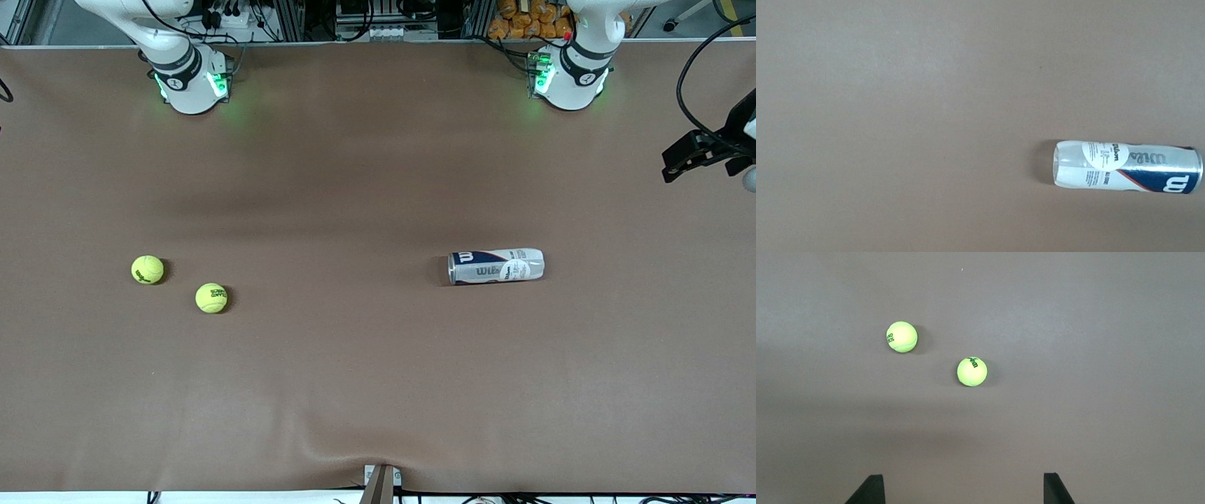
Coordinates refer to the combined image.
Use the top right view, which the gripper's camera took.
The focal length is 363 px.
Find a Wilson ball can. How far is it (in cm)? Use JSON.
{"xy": [1128, 167], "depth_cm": 53.1}
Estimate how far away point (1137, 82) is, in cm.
57.8
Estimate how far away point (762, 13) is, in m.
0.57
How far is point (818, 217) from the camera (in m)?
0.64
